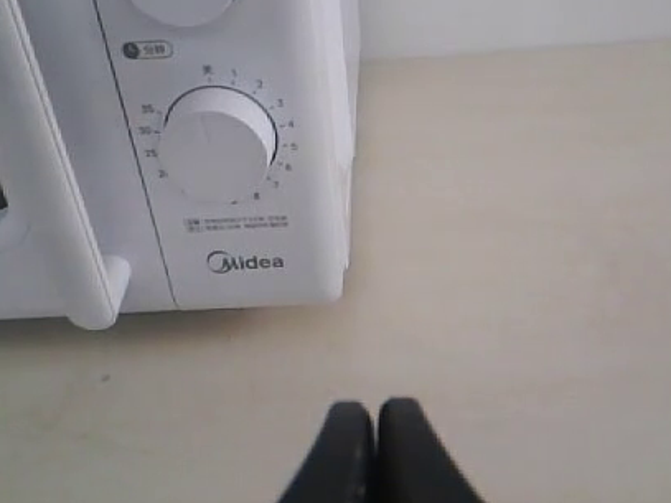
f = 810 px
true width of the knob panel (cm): 5
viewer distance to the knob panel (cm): 32
